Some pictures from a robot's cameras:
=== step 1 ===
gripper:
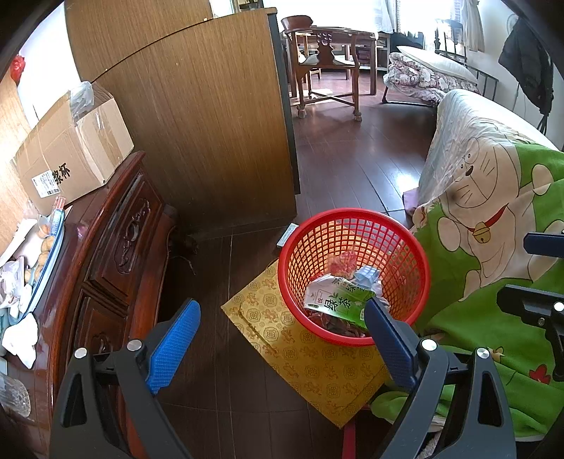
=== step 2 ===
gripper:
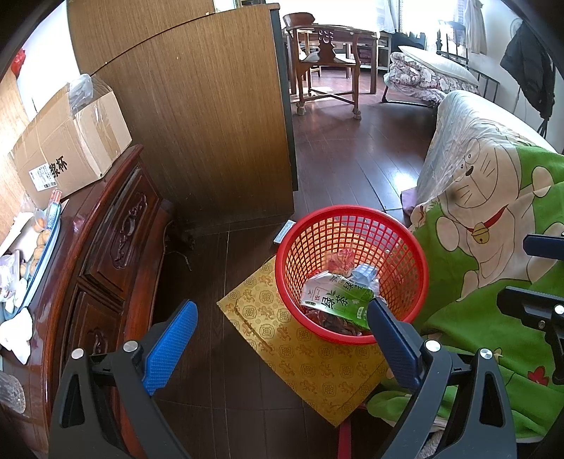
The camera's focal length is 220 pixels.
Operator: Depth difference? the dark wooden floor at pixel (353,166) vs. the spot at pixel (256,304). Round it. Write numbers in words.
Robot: Fifty-two centimetres.
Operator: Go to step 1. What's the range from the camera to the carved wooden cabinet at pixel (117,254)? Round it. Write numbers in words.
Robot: Thirty-four centimetres.
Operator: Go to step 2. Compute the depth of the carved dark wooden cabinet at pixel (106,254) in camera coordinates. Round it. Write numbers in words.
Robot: Thirty-one centimetres.
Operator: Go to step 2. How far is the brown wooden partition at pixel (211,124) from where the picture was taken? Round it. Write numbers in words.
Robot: Forty-nine centimetres.
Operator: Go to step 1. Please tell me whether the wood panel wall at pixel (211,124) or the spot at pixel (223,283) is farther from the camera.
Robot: The spot at pixel (223,283).
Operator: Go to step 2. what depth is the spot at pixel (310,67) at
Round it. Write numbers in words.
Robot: One hundred eight centimetres.
